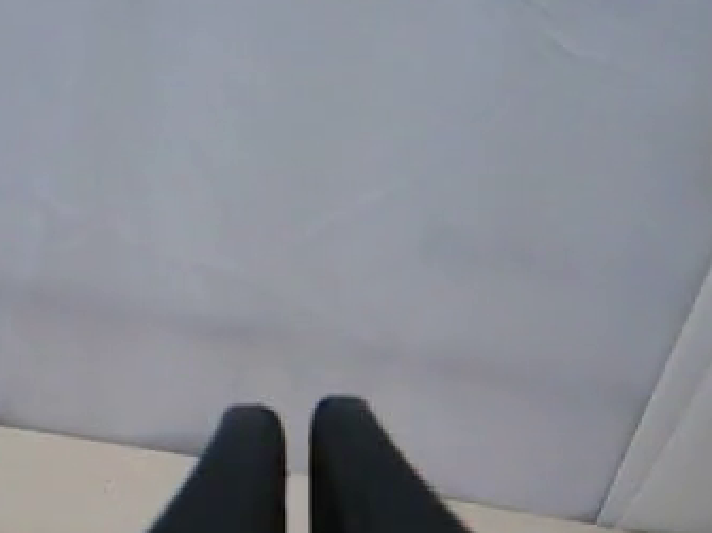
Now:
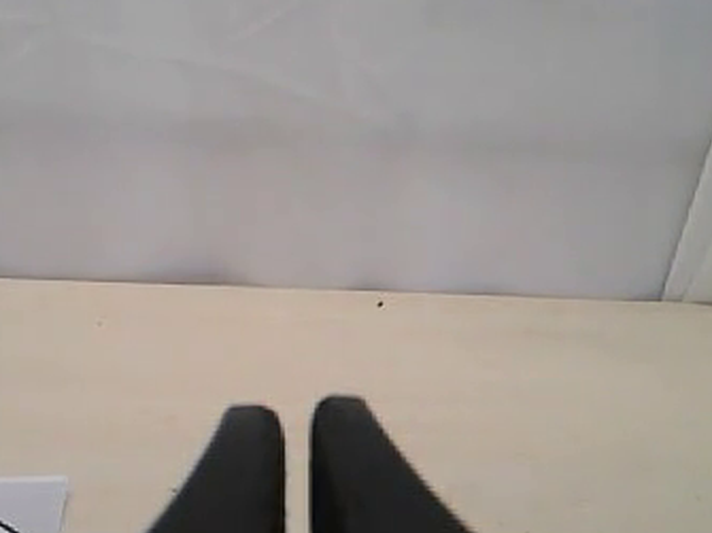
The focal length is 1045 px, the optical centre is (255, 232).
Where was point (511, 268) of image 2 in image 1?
[468, 478]
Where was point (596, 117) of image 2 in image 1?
[554, 362]
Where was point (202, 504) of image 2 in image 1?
on the gripper
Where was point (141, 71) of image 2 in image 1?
[169, 274]
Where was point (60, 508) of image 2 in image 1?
out of view
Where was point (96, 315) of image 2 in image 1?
[101, 481]
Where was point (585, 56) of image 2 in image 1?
[550, 311]
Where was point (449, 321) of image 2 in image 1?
hidden
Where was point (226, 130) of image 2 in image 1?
[235, 331]
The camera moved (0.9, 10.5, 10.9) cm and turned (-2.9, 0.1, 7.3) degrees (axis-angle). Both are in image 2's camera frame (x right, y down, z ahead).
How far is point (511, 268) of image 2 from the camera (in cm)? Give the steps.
In image 1: (468, 478)
Lens distortion: small
Without the rotation = (468, 478) rotated by (2.9, -0.1, -7.3) degrees = (490, 394)
Shift in y = 394 - 268 = 126 px
Pixels from centre = 394 - 232 = 162 px
Depth = (focal length * move down - pixels from centre * move ahead) / shift = (1045 * 10.5 - 162 * 10.9) / 126 = (10972.5 - 1765.8) / 126 = 9206.7 / 126 = 73.1 cm
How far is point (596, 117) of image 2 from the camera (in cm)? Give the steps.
In image 1: (554, 362)
Lens distortion: small
Without the rotation = (554, 362) rotated by (2.9, -0.1, -7.3) degrees = (561, 270)
Shift in y = 270 - 117 = 153 px
Pixels from centre = 270 - 232 = 38 px
Depth = (focal length * move down - pixels from centre * move ahead) / shift = (1045 * 10.5 - 38 * 10.9) / 153 = (10972.5 - 414.2) / 153 = 10558.3 / 153 = 69.0 cm
